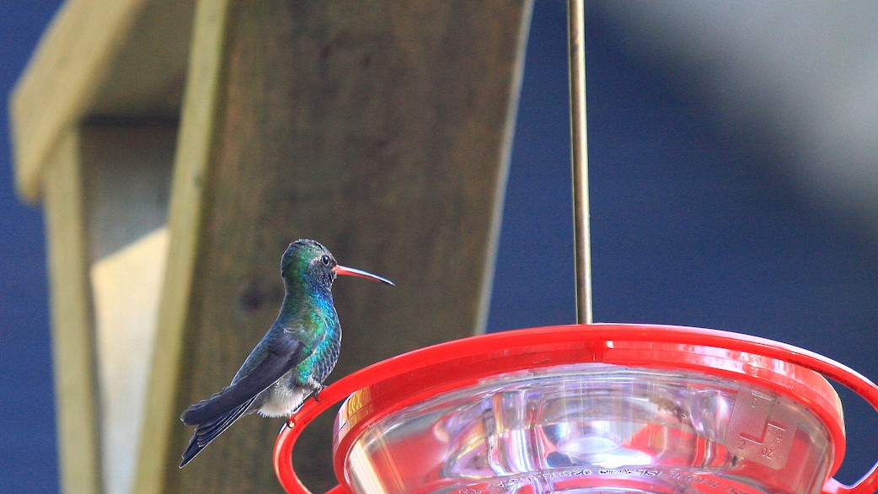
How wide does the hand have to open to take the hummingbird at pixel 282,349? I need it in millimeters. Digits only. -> 24
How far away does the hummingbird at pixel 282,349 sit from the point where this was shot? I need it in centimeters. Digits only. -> 65.1
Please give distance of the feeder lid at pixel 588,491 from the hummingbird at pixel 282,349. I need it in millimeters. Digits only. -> 112
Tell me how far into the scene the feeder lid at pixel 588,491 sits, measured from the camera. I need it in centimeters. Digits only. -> 65.3
